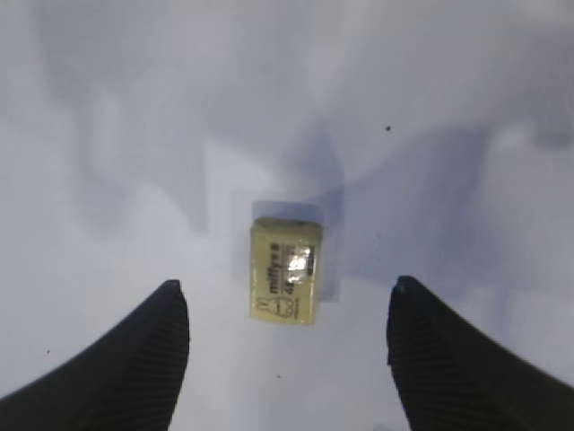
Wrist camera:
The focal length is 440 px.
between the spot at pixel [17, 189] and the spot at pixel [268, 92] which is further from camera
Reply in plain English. the spot at pixel [17, 189]
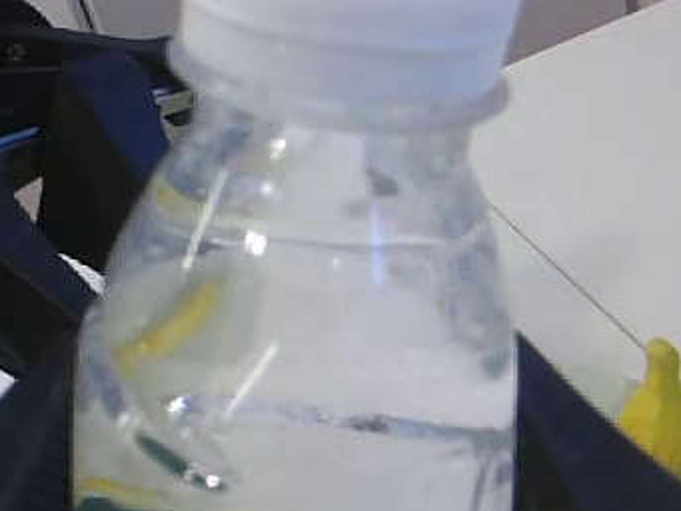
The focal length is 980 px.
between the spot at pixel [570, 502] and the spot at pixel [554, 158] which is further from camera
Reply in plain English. the spot at pixel [554, 158]
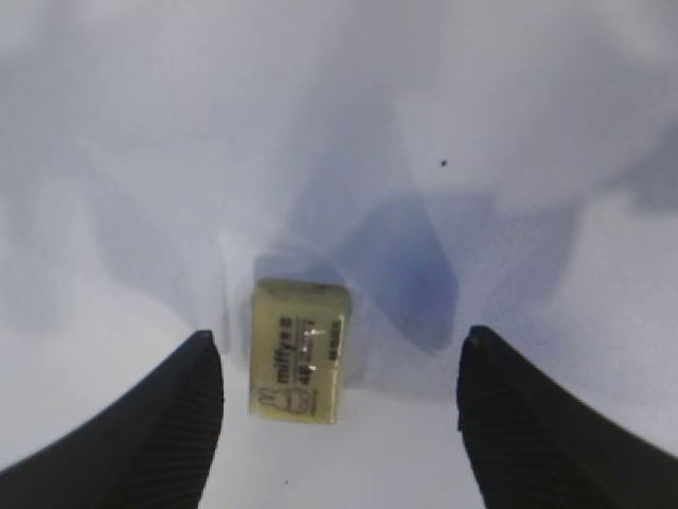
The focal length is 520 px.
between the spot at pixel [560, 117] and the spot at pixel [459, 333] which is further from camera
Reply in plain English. the spot at pixel [459, 333]
